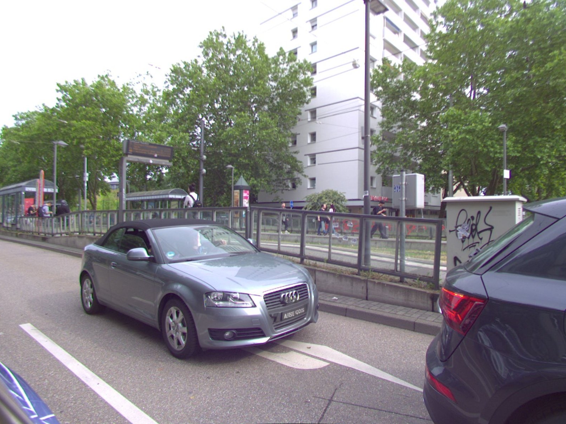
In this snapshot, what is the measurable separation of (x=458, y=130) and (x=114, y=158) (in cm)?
3927

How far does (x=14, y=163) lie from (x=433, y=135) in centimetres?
6369

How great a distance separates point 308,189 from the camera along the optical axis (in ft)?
144

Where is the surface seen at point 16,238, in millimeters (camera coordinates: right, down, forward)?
(-15538, 1512, 21324)

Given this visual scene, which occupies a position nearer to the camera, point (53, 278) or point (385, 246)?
point (53, 278)

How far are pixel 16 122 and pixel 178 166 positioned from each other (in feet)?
107

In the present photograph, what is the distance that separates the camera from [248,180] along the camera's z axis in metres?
37.5

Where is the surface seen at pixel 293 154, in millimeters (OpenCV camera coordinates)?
(1370, -7258, 45642)

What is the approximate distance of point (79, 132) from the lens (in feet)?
128

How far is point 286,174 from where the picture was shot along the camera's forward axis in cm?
4201

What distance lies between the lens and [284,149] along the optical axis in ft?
153

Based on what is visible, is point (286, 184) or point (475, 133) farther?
point (286, 184)

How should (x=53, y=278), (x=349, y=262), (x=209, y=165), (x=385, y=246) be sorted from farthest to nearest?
(x=209, y=165) → (x=385, y=246) → (x=53, y=278) → (x=349, y=262)

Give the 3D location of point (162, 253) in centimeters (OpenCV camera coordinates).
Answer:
(-142, 48, 426)

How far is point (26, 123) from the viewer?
5314 centimetres

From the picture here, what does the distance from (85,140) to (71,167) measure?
15.4 m

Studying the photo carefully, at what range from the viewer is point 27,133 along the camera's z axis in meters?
49.8

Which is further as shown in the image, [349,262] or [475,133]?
[475,133]

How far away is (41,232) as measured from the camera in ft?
59.9

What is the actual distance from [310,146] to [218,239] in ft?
130

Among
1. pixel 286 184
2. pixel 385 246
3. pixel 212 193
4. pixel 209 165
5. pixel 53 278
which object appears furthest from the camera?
pixel 212 193

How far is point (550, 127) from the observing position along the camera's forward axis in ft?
83.4

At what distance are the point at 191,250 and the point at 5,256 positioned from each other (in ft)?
39.6
